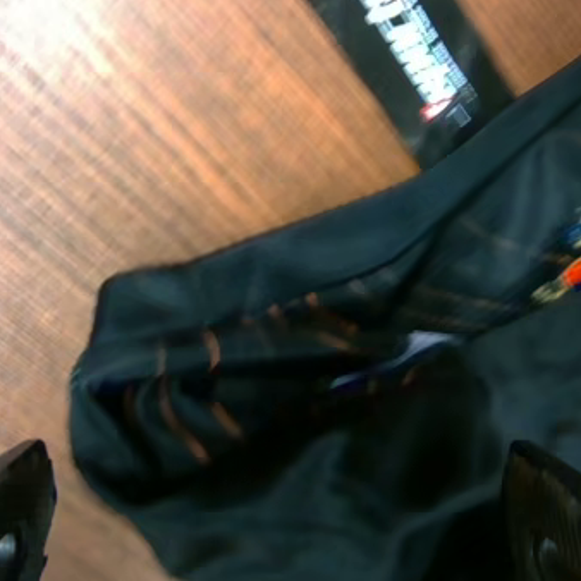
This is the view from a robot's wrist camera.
How much farther forward along the tool axis is the fabric at 318,373 than the fingertips? Report lengths in cm. Number only.
=> 4.2
How far is the fabric at 318,373 displaced sideways from the gripper fingers? Report lengths in cm. Number only. Use signs: + is right.
=> +1.0
